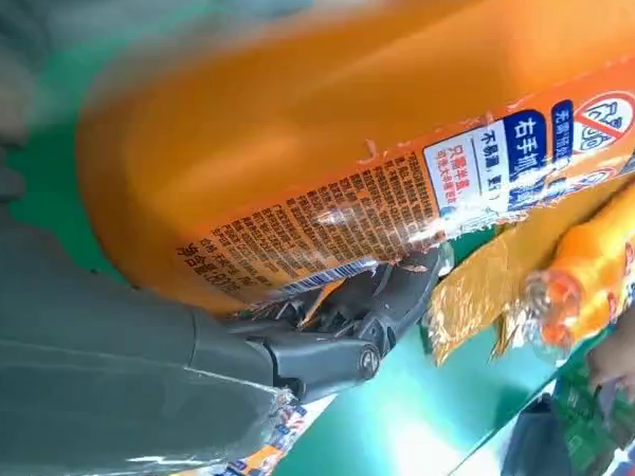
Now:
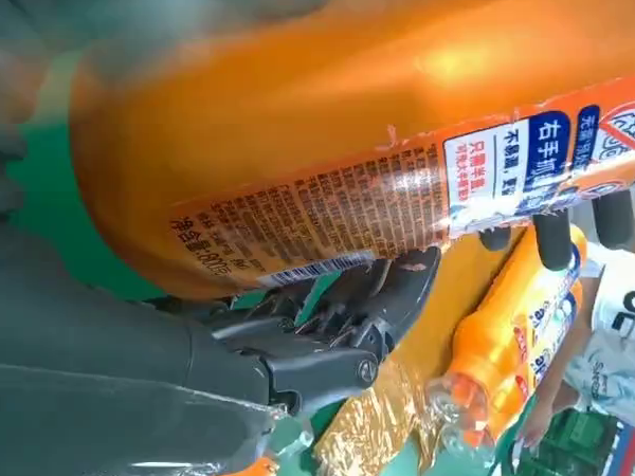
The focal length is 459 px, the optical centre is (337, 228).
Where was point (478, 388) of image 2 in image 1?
[576, 288]
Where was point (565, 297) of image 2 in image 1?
out of view
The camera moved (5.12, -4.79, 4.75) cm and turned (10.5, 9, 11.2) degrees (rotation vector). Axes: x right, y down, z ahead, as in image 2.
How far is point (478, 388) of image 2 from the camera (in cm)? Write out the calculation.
In image 1: (576, 288)
Lens distortion: small
With the camera's turn undone = (576, 288) rotated by (-10.5, -9, -11.2) degrees = (511, 329)
Parallax in y = 329 - 388 = -59 px
Pixels from centre = 329 - 228 = 101 px
Depth = (focal length * move down - pixels from centre * move ahead) / parallax = (459 * (-4.79) - 101 * 4.75) / (-59) = (-2198.61 - 479.75) / (-59) = -2678.36 / (-59) = 45.4 cm
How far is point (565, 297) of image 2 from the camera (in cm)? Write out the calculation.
In image 1: out of view, so can't triangulate
Estimated depth ≈ 56.5 cm
